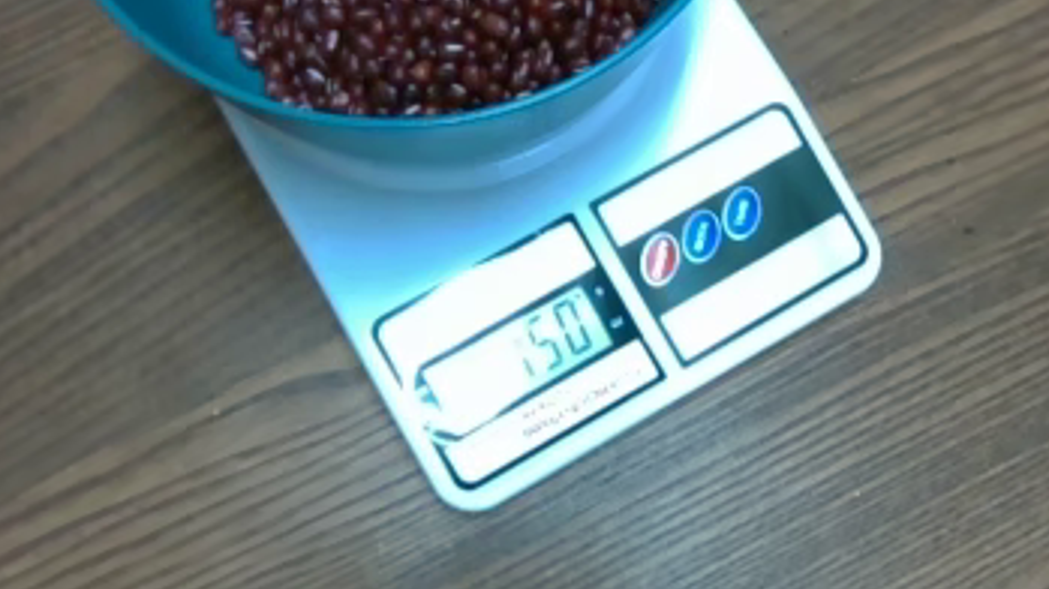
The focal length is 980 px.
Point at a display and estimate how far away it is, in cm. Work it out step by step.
Position in the image: (533, 350)
Endpoints: (437, 405), (597, 315)
Size in the image = sqrt((597 - 437)^2 + (405 - 315)^2) = 184 px
Real size: about 5.3 cm
Distance = focal length * real size / size in the image = 980 * 5.3 / 184 = 28.2 cm
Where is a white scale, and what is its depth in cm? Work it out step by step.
Position in the image: (554, 283)
Endpoints: (340, 317), (781, 70)
Size in the image = sqrt((781 - 340)^2 + (317 - 70)^2) = 505 px
Real size: about 15.2 cm
Distance = focal length * real size / size in the image = 980 * 15.2 / 505 = 29.5 cm
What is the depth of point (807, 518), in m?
0.298
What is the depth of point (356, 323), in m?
0.282
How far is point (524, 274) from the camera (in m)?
0.287
